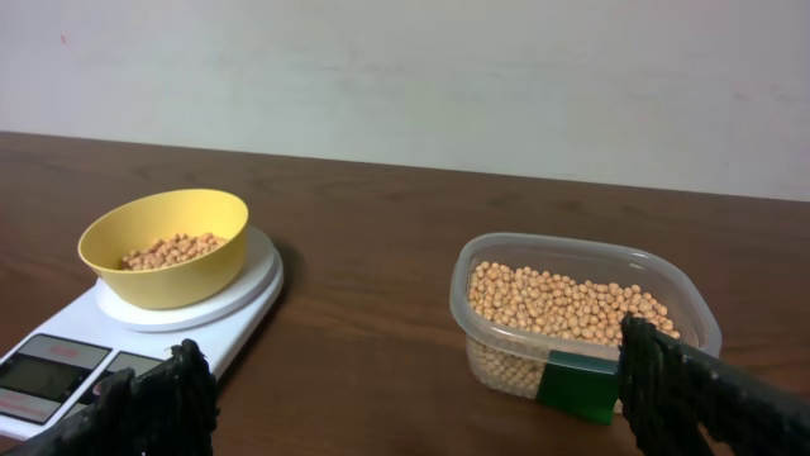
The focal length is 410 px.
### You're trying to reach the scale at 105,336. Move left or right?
left

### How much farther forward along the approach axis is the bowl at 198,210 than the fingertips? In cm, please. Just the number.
26.4

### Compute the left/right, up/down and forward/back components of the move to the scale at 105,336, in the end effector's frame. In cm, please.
left by 21.9; down by 12.7; forward by 16.6

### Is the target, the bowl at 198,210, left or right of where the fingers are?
left

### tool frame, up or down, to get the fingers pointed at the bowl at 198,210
down

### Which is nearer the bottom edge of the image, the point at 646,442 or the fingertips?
the point at 646,442

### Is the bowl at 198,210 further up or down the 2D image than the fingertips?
up

